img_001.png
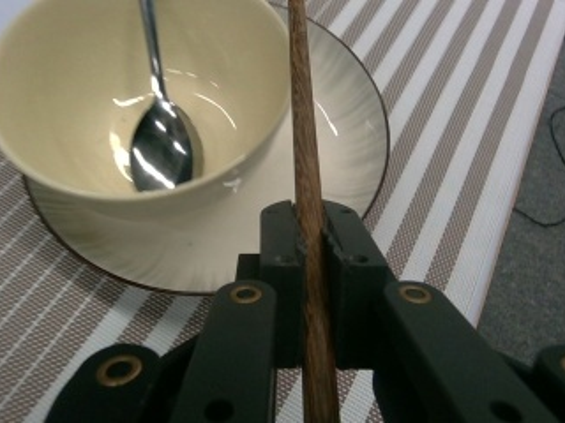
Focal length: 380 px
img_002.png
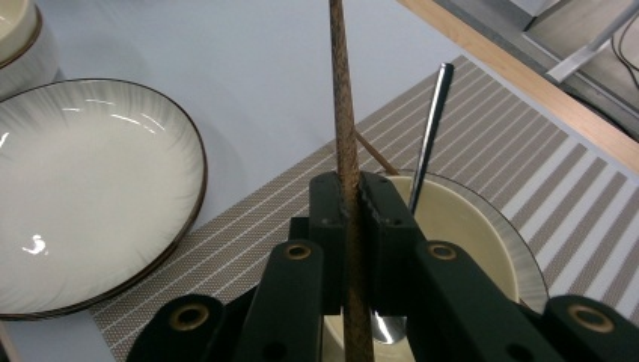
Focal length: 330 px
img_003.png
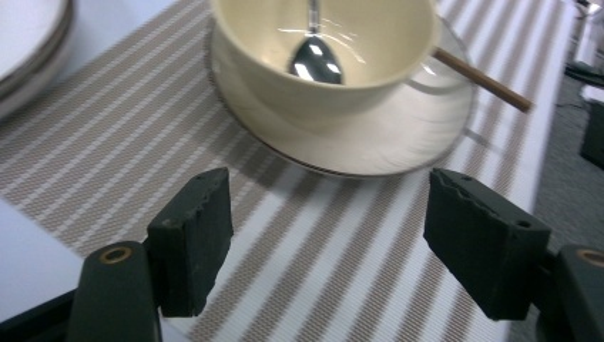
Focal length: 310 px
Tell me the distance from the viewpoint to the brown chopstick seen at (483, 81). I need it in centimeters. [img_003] Around 20.5 cm
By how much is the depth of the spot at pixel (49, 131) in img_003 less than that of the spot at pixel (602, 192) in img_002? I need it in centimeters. 14.3 cm
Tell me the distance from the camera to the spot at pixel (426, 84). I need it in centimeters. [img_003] Around 23.0 cm
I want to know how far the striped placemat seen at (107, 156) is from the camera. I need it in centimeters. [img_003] Around 18.1 cm
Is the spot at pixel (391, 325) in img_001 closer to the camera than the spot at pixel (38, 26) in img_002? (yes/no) Yes
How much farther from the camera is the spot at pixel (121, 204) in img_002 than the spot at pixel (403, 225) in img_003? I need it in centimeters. 5.8 cm
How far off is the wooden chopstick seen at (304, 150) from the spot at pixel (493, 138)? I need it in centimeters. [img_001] Around 17.7 cm
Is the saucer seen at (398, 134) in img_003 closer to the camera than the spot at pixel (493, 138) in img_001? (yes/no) Yes
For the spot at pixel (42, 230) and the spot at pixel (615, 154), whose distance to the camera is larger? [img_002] The spot at pixel (615, 154)
